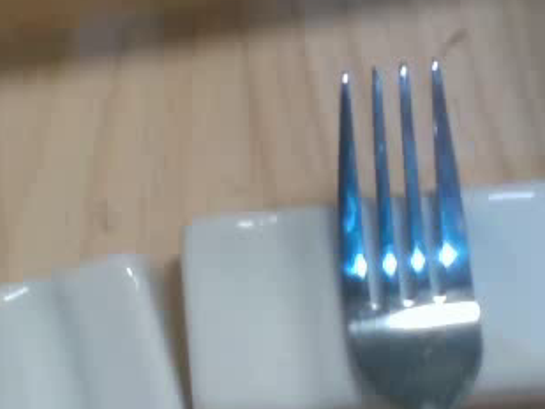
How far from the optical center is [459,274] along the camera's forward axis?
21.1cm

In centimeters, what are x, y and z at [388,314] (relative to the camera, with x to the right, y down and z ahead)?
(2.3, 2.2, 21.0)

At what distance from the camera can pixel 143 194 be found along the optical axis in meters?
0.247

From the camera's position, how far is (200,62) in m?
0.259

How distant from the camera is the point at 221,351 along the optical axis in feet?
0.706

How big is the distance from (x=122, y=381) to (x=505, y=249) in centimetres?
8.2

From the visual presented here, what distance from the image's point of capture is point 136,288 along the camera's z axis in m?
0.217

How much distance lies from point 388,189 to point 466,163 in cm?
3.5

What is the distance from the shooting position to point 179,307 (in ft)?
0.754

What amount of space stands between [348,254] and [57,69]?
0.302ft

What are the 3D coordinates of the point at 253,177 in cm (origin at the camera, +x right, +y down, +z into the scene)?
(-0.4, -0.6, 24.7)

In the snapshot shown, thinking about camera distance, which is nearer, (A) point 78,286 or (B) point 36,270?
(A) point 78,286

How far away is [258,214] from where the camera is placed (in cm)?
22.3

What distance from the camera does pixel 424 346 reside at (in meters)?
0.209

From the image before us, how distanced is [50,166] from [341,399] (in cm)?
9.0

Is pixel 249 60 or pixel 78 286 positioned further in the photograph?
pixel 249 60

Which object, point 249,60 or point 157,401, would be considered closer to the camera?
point 157,401

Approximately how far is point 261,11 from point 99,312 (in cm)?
8.9

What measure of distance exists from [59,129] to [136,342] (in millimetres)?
64

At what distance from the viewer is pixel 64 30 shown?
0.856 ft

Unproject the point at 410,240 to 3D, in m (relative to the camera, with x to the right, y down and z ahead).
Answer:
(0.027, 0.007, 0.213)
